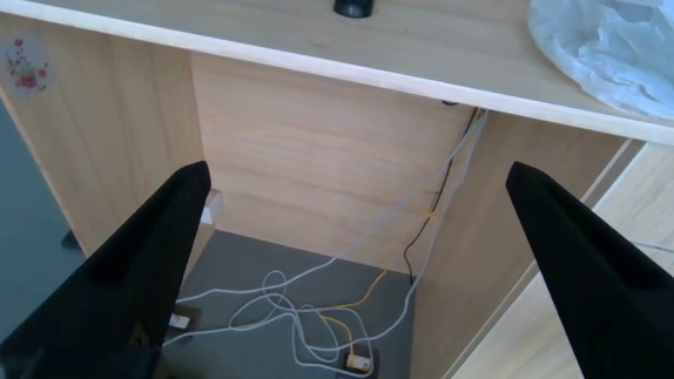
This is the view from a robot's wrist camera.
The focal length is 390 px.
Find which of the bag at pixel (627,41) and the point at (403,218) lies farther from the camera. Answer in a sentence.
I'd go with the point at (403,218).
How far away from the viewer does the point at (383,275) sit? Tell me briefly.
Somewhere near 125.6cm.
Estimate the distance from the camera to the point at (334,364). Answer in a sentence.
It's about 106.7cm away.
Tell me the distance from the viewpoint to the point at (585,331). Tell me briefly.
Depth: 9.1cm.
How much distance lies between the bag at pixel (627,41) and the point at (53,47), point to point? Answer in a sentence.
It comes to 69.2cm.
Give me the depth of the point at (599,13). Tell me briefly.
Depth: 37.3cm.
